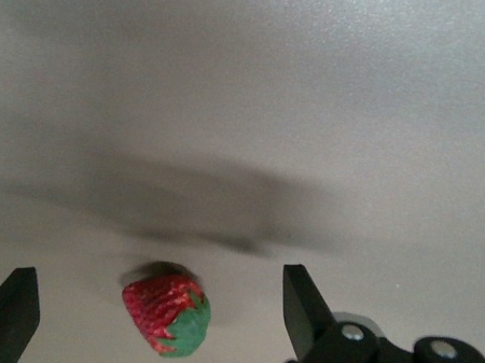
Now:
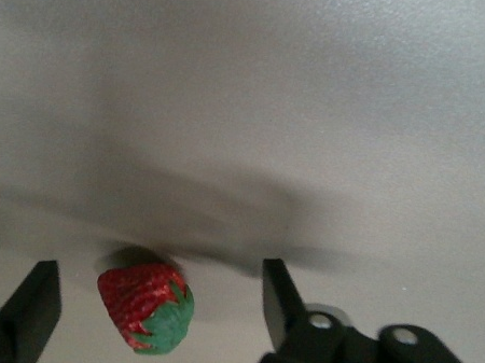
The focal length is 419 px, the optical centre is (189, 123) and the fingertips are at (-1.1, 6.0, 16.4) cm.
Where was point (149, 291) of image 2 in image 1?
[170, 300]
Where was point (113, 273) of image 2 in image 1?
[136, 285]
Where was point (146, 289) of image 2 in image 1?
[167, 298]
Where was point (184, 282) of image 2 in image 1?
[201, 290]
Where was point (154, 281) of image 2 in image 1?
[174, 290]
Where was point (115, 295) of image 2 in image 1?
[140, 305]
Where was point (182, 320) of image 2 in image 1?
[201, 324]
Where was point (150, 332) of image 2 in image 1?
[173, 336]
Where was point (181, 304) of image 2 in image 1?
[199, 310]
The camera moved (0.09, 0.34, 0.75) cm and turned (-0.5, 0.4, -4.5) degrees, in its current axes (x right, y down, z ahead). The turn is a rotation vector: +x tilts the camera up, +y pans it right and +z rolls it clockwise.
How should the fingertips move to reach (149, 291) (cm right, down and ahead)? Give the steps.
Same point in image 1: (170, 300)
Lens distortion: small
Corrected for the turn = (170, 300) rotated by (0.5, -0.4, 4.5) degrees = (154, 294)
Parallax in x = 154 - 149 = 5 px, too small to triangulate
Depth ≈ 15.0 cm
Right of the camera = (x - centre x) × depth / focal length = (149 - 189) × 15.0 / 419 = -1.4 cm
Down from the camera = (y - centre y) × depth / focal length = (291 - 123) × 15.0 / 419 = 6.0 cm
Offset = (right, down, depth) - fingertips = (-1.4, 6.0, 15.0) - (-1.1, 6.0, 16.4) = (-0.3, 0.0, -1.4) cm
Between the fingers? yes
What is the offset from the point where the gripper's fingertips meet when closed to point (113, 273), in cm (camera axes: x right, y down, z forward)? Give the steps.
Same point in image 1: (136, 285)
Lens distortion: small
Corrected for the turn = (136, 285) rotated by (0.5, -0.4, 4.5) degrees = (121, 276)
Parallax in x = 121 - 113 = 8 px, too small to triangulate
Depth ≈ 16.3 cm
Right of the camera = (x - centre x) × depth / focal length = (113 - 189) × 16.3 / 419 = -3.0 cm
Down from the camera = (y - centre y) × depth / focal length = (273 - 123) × 16.3 / 419 = 5.8 cm
Offset = (right, down, depth) - fingertips = (-3.0, 5.8, 16.3) - (-1.1, 6.0, 16.4) = (-1.9, -0.2, -0.1) cm
Between the fingers? yes
